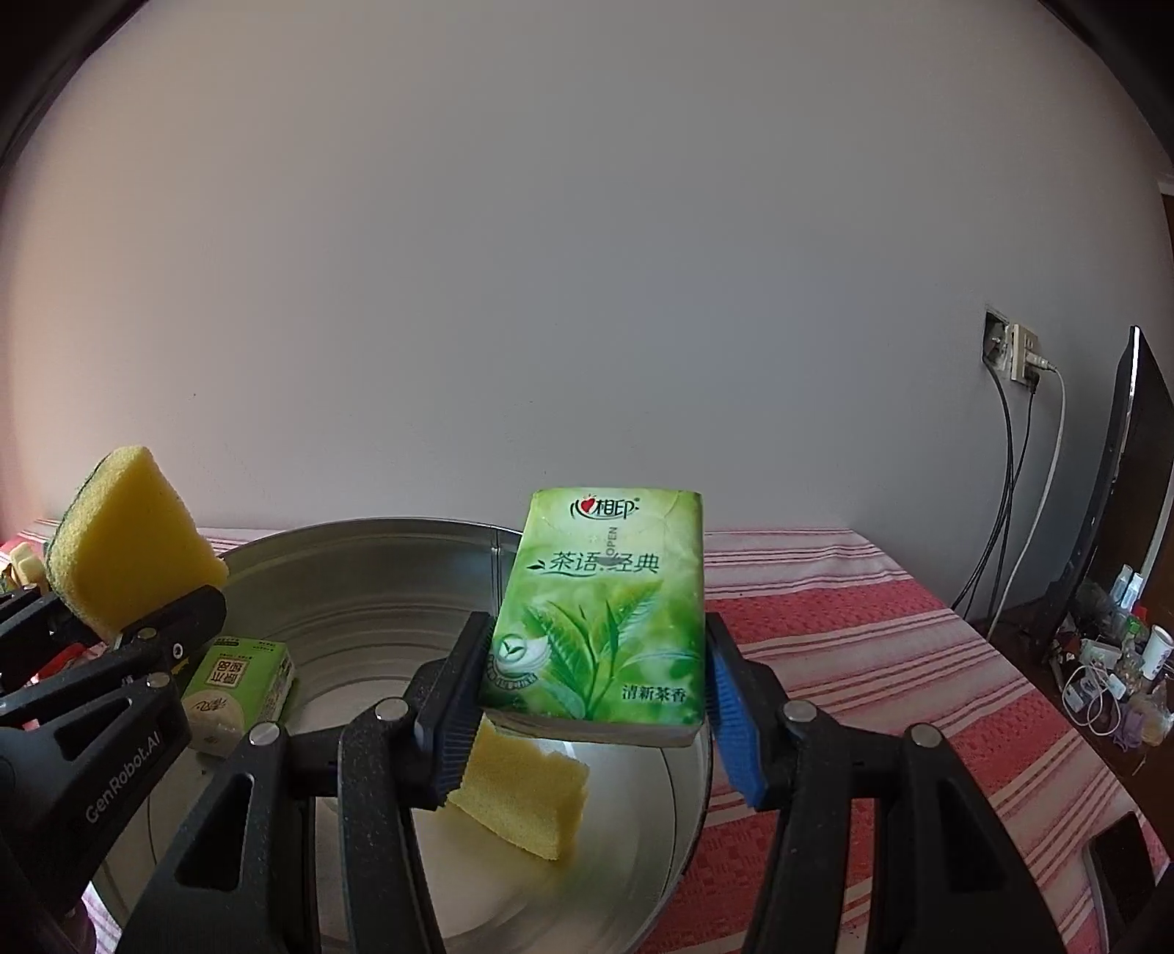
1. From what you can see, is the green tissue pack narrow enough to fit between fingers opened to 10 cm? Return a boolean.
true
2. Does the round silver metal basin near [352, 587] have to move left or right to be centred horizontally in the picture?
right
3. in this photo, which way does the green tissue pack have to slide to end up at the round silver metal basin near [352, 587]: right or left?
left
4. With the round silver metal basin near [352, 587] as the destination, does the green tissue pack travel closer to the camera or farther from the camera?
farther
